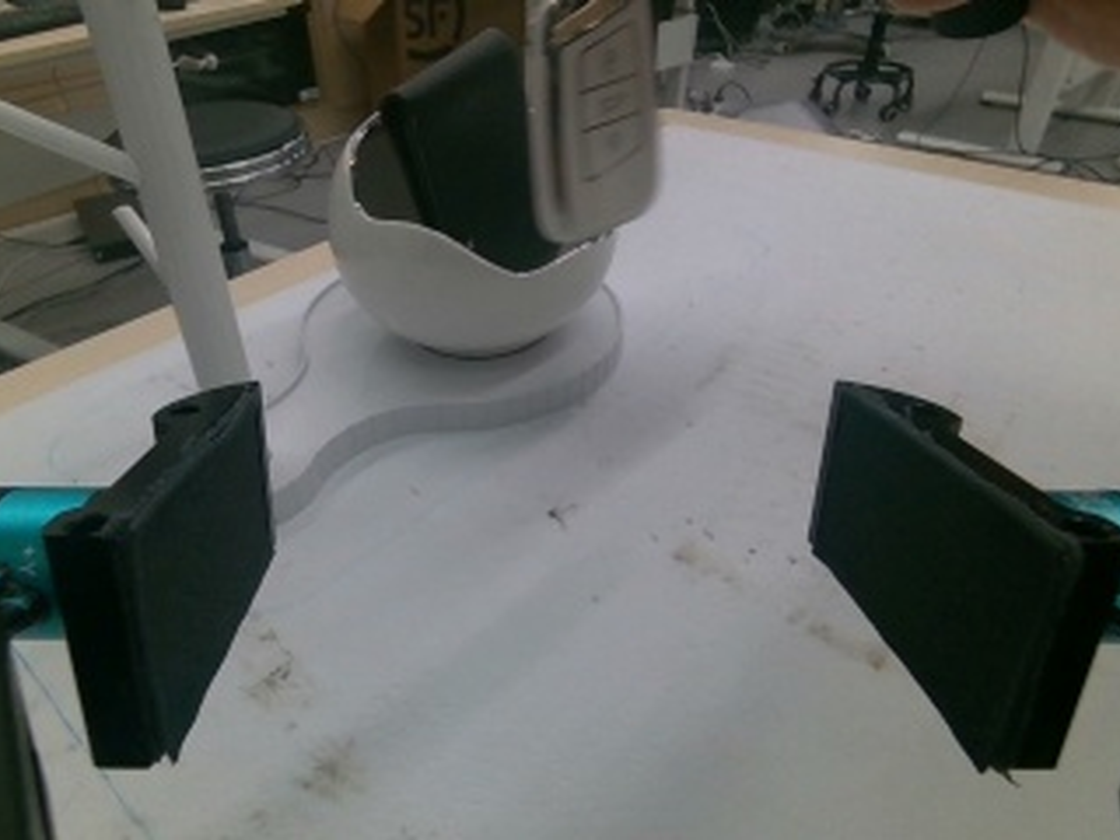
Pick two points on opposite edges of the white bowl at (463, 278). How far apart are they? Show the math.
Actual size ≈ 11.6 cm
Opposite edges: (329, 200), (567, 317)
Size in the image = √((567 − 329)² + (317 − 200)²) = 265 px
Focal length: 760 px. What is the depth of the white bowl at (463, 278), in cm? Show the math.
Depth = focal length × actual size / size in the image = 760 × 11.6 / 265 = 33.3 cm
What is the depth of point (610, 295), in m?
0.41
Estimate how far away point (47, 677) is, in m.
0.24
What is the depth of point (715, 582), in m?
0.27
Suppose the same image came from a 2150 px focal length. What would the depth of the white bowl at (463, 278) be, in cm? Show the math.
Depth = focal length × actual size / size in the image = 2150 × 11.6 / 265 = 94.1 cm
